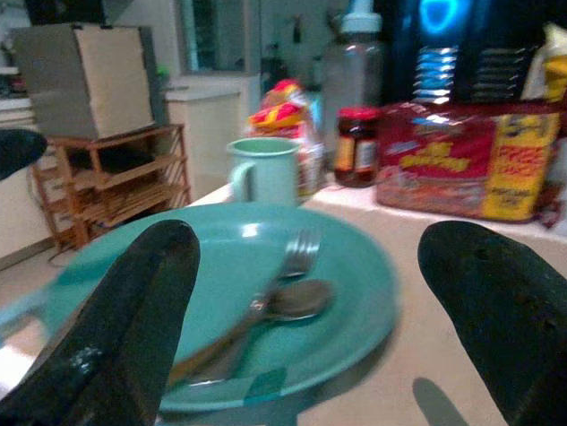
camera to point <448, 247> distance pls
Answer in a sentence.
The depth is 8.6 cm.
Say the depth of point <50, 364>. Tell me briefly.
Close to 5.4 cm.
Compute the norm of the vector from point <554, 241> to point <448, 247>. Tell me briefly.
approx 35.2 cm
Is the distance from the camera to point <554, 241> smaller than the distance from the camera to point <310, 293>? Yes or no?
no
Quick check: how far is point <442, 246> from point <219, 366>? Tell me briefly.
About 13.8 cm.
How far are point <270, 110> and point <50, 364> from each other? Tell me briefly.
Approximately 42.9 cm.
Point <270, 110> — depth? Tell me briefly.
45.5 cm, roughly.
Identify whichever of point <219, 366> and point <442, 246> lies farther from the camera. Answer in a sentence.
Point <219, 366> is more distant.
